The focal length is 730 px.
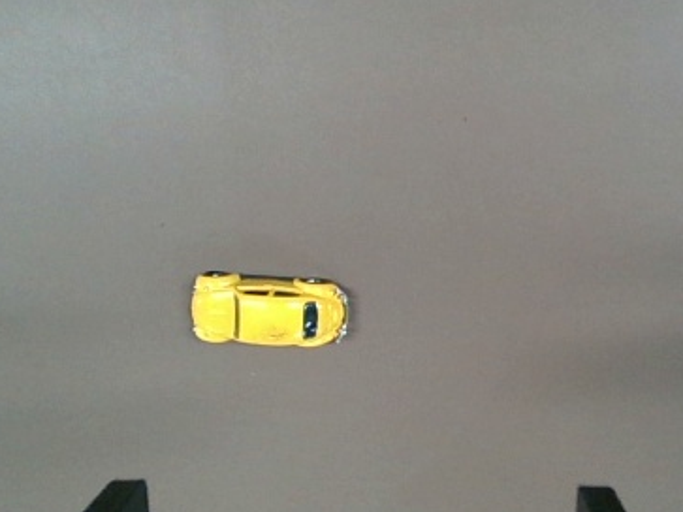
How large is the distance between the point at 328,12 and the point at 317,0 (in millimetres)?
10

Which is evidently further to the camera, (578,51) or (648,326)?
(648,326)

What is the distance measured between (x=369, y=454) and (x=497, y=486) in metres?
0.10

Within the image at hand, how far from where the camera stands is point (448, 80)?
1.588ft

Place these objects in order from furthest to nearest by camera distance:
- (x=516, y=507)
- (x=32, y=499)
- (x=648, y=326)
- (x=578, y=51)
(x=32, y=499), (x=516, y=507), (x=648, y=326), (x=578, y=51)

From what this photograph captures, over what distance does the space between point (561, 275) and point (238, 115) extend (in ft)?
0.82

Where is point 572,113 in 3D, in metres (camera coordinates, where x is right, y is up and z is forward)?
(0.157, 0.096, 0.478)

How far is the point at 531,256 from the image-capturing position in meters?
0.50

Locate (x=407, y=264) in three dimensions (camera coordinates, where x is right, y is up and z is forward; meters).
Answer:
(0.047, -0.006, 0.513)

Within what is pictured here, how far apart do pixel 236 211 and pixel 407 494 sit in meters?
0.24

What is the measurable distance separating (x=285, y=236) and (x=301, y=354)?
88 millimetres

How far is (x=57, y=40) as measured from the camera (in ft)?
1.68

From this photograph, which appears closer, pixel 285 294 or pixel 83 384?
pixel 285 294

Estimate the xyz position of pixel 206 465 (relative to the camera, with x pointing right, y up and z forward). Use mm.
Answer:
(-100, -157, 563)

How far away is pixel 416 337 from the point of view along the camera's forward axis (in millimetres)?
523

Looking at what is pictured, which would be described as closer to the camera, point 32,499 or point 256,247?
point 256,247

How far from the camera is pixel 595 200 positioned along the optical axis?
0.49m

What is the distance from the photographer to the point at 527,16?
1.540 feet

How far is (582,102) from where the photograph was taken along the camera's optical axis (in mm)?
476

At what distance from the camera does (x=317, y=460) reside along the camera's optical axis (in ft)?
1.81

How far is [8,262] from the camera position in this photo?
0.55m

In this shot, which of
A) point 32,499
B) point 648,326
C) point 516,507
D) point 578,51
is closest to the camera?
point 578,51

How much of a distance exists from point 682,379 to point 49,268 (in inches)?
18.19
